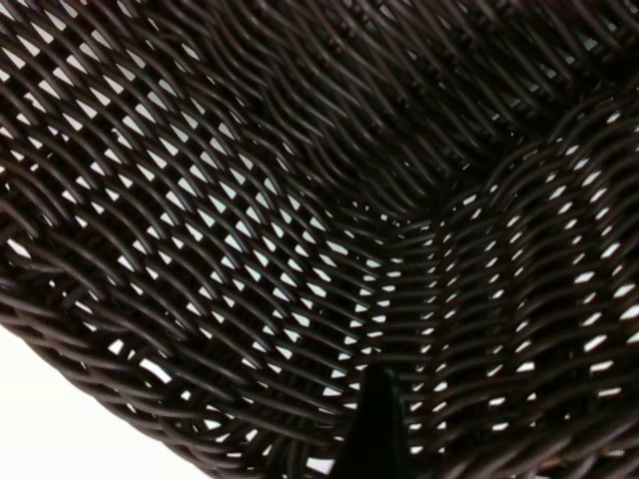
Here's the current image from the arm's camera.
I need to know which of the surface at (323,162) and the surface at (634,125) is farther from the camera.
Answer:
surface at (323,162)
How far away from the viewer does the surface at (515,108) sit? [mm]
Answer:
198
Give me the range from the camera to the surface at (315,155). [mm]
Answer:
224
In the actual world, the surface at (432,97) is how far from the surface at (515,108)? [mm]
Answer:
27
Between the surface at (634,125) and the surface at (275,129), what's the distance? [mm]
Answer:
117
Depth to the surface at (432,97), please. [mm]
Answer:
204
